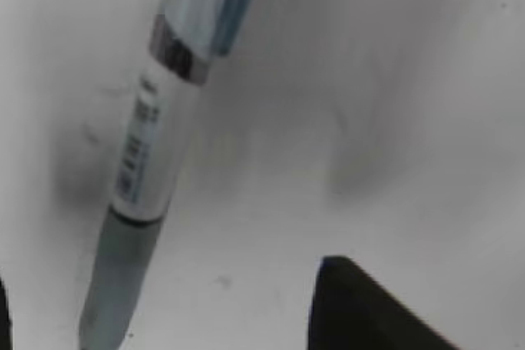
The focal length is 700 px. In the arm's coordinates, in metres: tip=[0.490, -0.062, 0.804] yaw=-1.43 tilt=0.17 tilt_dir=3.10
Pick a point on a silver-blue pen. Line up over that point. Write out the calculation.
Silver-blue pen: pixel (165, 128)
Where the gripper would land: (163, 229)
Gap right in the image ≈ 0.000 m
Gap up in the image ≈ 0.024 m
Image right, in the arm's axes = (cos(yaw), sin(yaw)) = (cos(-1.43), sin(-1.43)) = (0.140, -0.990)
Image up, in the arm's axes = (-sin(yaw), cos(yaw)) = (0.990, 0.140)
Move = gap right × image right + gap up × image up = 0.000 × (0.140, -0.990) + 0.024 × (0.990, 0.140) = (0.024, 0.003) m
Target = tip + move = (0.490, -0.062) + (0.024, 0.003) = (0.514, -0.059) m
Length of the move = √(0.024² + 0.003²) = 0.024 m
Lined up to begin with (within 0.02 m)? 0.024 ≥ 0.02, so no
